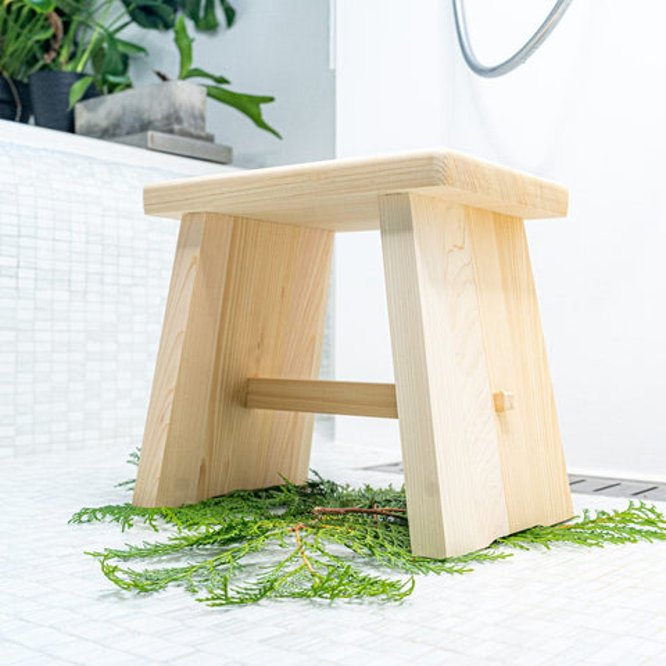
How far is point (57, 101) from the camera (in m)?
1.748
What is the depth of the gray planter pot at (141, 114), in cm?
171.3
